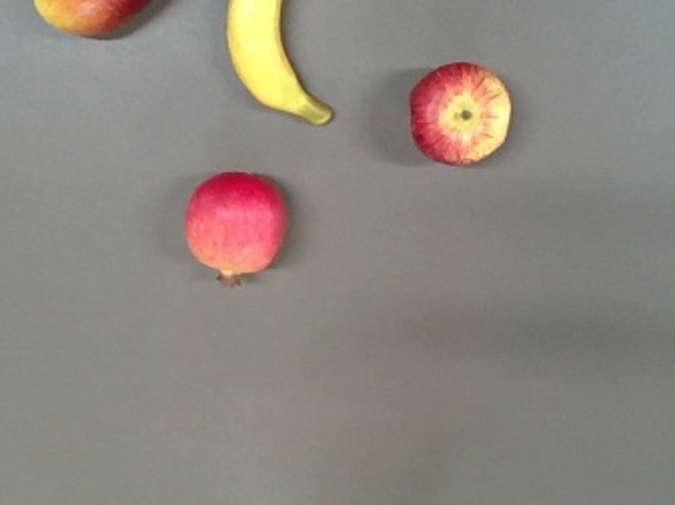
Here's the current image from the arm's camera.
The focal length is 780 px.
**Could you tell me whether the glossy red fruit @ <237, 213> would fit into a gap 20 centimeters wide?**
Yes

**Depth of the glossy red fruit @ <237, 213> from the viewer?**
0.569 meters

